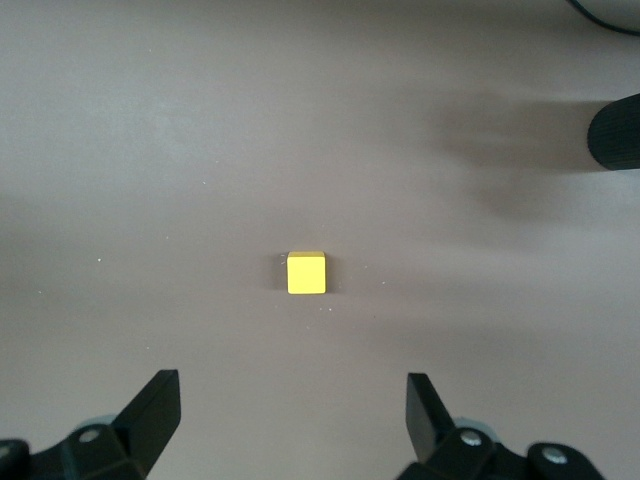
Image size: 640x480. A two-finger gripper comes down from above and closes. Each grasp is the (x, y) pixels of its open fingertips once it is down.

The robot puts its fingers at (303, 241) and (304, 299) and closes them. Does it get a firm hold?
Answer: Yes

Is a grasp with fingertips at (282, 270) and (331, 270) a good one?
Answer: Yes

